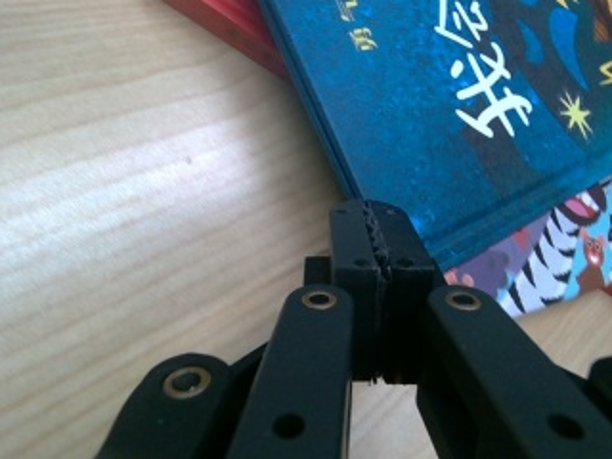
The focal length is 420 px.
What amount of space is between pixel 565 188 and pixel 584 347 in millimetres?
69

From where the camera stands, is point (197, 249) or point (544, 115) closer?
point (197, 249)

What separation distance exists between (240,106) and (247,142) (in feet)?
0.039

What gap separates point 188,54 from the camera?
126 mm

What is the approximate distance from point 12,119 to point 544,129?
0.537 feet

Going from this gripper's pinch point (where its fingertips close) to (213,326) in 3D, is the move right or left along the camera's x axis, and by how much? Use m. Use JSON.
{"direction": "left", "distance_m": 0.039}

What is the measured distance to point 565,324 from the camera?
162 mm

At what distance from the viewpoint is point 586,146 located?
0.152 m

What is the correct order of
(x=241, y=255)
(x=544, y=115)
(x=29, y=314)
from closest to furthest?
(x=29, y=314) → (x=241, y=255) → (x=544, y=115)

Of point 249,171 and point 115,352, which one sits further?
point 249,171

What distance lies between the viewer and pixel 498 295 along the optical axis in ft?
0.385

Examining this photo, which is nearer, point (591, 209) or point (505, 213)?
point (505, 213)

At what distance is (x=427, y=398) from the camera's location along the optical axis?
76 millimetres

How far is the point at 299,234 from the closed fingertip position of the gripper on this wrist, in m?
0.023

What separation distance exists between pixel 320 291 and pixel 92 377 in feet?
0.204

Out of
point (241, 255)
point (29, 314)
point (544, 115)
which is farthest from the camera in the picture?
point (544, 115)

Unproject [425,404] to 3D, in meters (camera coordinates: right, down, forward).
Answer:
(0.022, 0.033, 0.076)

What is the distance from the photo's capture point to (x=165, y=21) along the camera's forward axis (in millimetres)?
126

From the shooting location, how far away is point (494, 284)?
116mm

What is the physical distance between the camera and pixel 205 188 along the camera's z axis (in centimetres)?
11.9

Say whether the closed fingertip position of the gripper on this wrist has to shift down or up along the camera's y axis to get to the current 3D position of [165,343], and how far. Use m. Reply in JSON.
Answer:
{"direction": "down", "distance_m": 0.027}

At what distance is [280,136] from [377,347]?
76mm

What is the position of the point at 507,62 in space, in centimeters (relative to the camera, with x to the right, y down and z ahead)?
(7.3, -6.0, 14.6)

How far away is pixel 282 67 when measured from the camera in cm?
13.2

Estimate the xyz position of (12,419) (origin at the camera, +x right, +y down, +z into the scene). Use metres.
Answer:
(-0.063, 0.041, 0.092)

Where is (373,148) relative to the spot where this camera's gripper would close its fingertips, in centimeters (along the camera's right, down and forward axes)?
(0.3, -2.3, -0.3)
